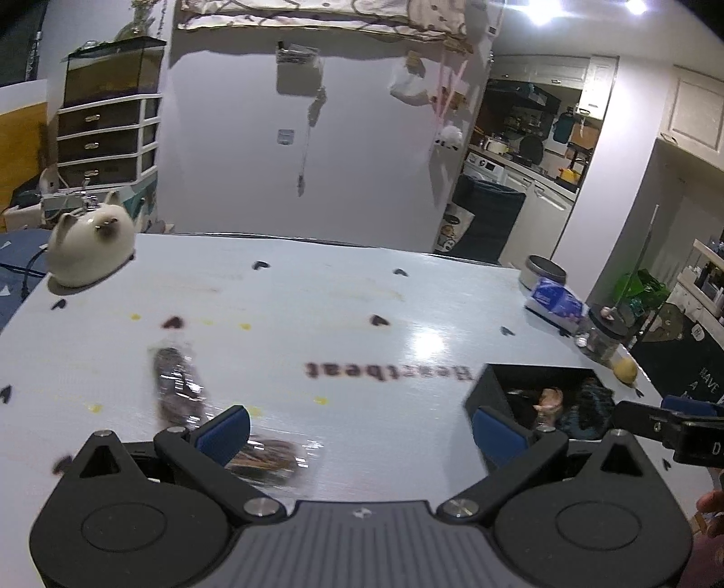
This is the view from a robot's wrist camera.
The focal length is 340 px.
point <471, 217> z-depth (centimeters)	136
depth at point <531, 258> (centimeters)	71
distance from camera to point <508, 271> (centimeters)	76
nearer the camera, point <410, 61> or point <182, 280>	point <182, 280>
